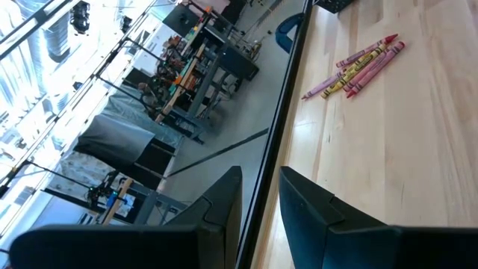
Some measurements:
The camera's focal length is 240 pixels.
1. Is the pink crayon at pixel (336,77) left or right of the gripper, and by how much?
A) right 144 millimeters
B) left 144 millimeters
A
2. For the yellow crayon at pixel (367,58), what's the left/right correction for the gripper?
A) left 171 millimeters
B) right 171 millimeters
B
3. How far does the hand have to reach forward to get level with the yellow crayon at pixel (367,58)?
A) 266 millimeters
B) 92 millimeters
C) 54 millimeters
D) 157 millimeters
A
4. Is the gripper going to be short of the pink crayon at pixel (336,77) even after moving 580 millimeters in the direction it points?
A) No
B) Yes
A
